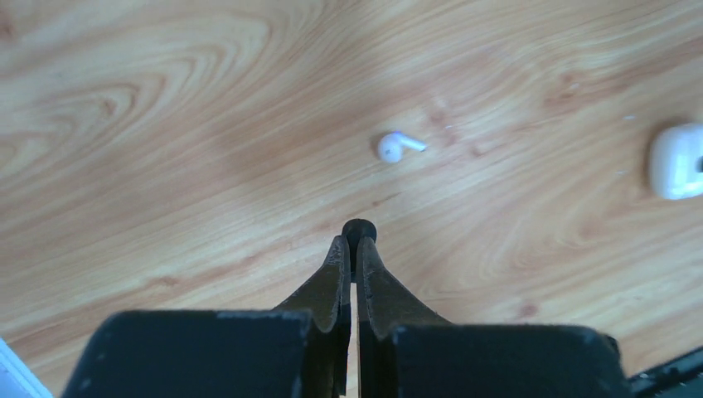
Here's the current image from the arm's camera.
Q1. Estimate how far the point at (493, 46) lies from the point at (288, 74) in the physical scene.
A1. around 0.130 m

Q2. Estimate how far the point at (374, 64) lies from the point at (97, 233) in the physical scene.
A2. around 0.204 m

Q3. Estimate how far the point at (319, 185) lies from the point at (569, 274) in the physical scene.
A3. around 0.210 m

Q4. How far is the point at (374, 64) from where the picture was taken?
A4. around 0.219 m

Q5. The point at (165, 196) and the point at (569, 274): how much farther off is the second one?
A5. around 0.059 m

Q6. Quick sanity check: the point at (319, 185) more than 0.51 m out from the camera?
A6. no

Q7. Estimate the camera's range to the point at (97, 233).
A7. around 0.224 m

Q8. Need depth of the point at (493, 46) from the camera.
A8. around 0.225 m

